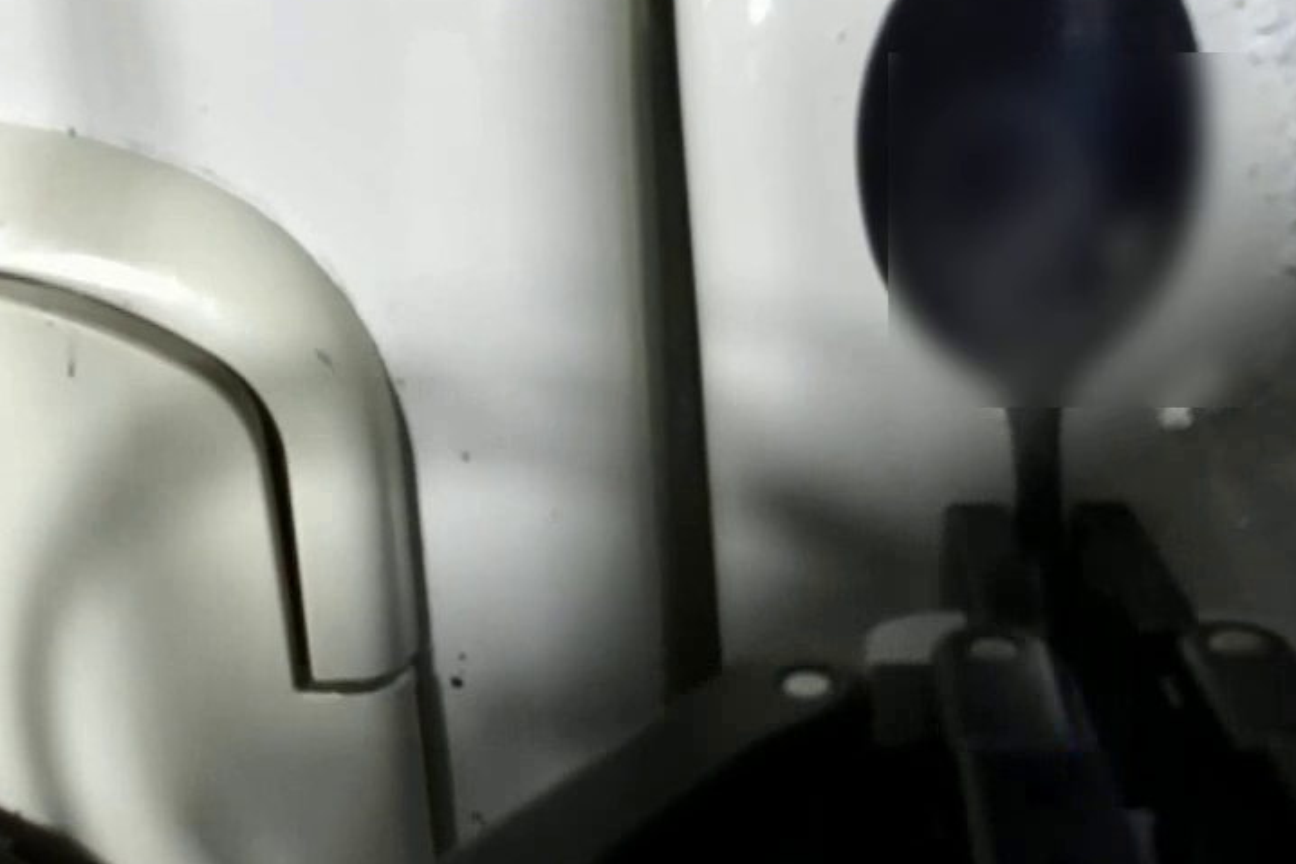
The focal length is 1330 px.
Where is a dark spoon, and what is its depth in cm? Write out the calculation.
Position in the image: (1029, 134)
Endpoints: (859, 180), (1159, 280)
Size in pixels = sqrt((1159 - 859)^2 + (280 - 180)^2) = 316 px
Physical size ≈ 3.7 cm
Depth = focal length * physical size / size in pixels = 1330 * 3.7 / 316 = 15.6 cm
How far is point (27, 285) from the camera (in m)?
0.151
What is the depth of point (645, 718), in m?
0.168
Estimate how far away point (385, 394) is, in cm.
15.7
